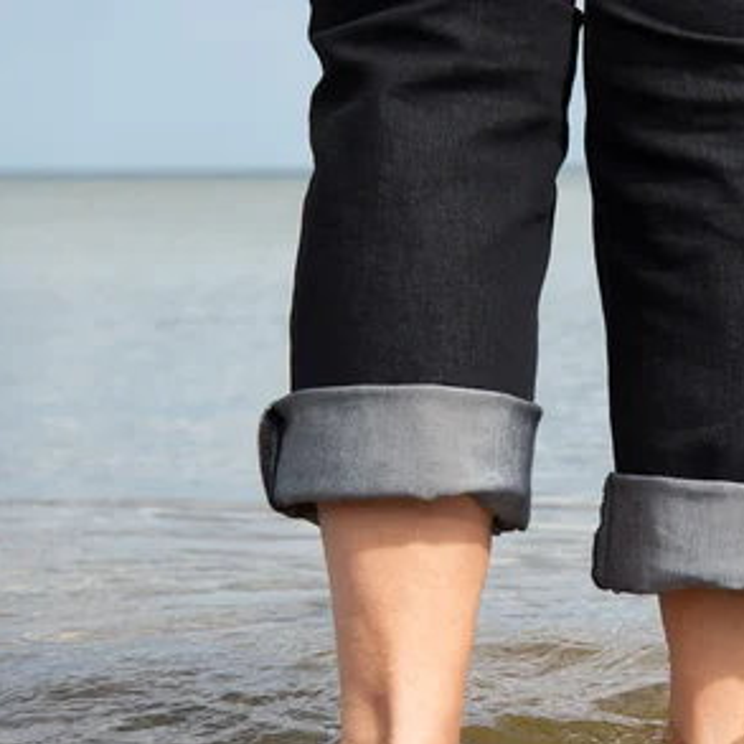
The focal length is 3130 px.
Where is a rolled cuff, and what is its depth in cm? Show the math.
Location: (399, 448)
Edge pixels: (257, 445), (531, 450)
Apparent size = √((531 − 257)² + (450 − 445)²) = 274 px
Physical size ≈ 17.0 cm
Distance = focal length × physical size ÷ apparent size = 3130 × 17.0 ÷ 274 = 194.2 cm
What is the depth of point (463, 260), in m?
1.956
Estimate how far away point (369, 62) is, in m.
1.953
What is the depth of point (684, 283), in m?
2.024
